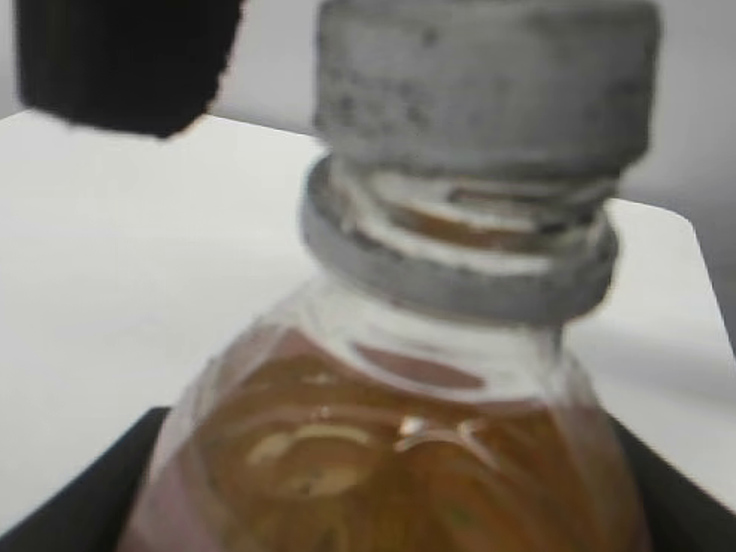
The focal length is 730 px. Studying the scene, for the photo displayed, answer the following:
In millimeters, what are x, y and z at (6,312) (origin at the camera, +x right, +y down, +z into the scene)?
(-190, 19, 387)

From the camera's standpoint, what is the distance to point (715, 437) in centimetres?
35.8

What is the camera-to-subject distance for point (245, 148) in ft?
2.098

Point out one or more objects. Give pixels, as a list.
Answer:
- grey-white ribbed cap [485, 70]

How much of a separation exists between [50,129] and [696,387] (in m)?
0.538

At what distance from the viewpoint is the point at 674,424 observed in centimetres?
36.4

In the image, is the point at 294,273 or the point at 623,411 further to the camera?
the point at 294,273

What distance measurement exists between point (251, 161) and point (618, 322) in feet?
1.066

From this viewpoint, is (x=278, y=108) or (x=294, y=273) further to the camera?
(x=278, y=108)

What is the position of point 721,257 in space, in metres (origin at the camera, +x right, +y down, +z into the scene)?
(0.301, -0.016, 0.635)

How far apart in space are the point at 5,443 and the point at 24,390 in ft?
0.115

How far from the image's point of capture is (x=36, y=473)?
0.294 m

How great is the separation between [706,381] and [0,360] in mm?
359

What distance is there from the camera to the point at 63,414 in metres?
0.325

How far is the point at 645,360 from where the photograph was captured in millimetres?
412

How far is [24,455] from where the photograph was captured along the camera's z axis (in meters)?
0.302

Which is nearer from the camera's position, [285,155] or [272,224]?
[272,224]

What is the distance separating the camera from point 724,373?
16.07 inches
